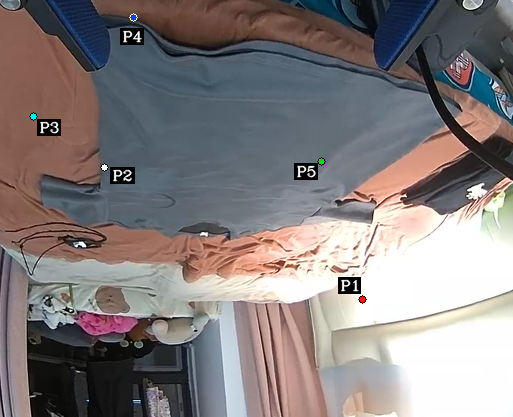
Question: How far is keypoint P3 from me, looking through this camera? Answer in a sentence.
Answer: Seen from the camera, keypoint P3 lies at a depth of 0.341 m.

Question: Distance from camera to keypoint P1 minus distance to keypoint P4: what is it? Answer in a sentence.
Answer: How much farther keypoint P1 is than keypoint P4 from the camera: 1.482 m.

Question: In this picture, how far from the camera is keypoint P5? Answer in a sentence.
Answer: The distance between the lens and keypoint P5 is 0.534 m.

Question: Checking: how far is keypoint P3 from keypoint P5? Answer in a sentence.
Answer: The segment joining keypoint P3 and keypoint P5 has a length of 0.445 m.

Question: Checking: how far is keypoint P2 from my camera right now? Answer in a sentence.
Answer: The z-distance from the camera to keypoint P2 is 0.471 m.

